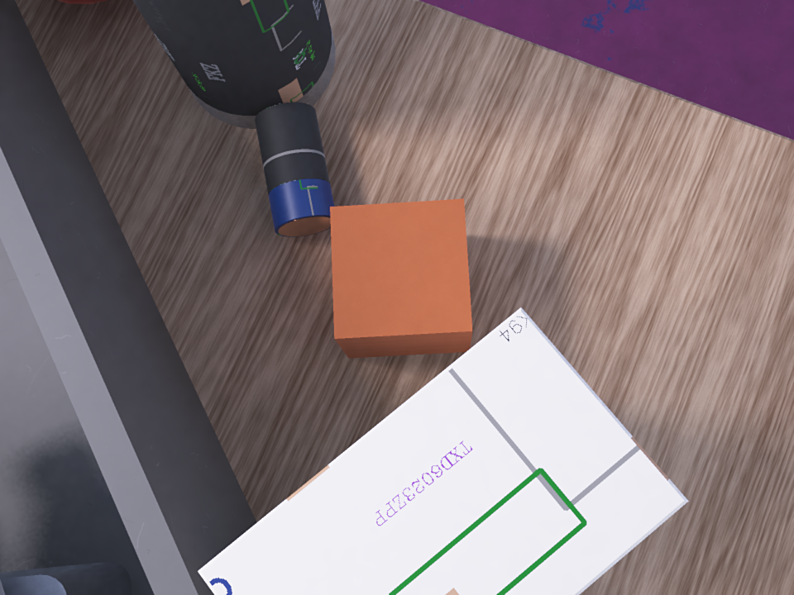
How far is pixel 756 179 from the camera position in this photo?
39.8 centimetres

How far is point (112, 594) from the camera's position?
1.159ft

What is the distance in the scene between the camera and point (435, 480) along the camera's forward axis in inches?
8.63

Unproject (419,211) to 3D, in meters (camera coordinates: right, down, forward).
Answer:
(0.008, -0.032, 0.351)

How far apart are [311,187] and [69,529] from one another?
168mm

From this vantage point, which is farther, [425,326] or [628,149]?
[628,149]

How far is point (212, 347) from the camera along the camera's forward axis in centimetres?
39.5

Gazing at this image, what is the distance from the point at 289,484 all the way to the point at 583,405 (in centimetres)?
19.0

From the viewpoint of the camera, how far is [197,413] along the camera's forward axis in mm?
373

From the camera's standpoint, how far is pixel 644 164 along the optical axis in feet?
1.318

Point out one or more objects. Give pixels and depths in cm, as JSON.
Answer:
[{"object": "battery", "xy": [294, 168], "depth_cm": 38.2}]

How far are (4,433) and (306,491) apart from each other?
220mm

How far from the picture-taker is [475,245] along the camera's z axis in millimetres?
398

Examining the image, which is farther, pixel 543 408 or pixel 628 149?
pixel 628 149

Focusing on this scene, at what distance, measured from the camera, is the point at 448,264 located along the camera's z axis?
0.346 meters

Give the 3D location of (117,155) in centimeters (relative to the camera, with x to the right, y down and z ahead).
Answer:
(-12.2, -6.2, 41.5)

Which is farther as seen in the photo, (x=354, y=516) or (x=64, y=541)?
(x=64, y=541)

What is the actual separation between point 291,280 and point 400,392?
66mm
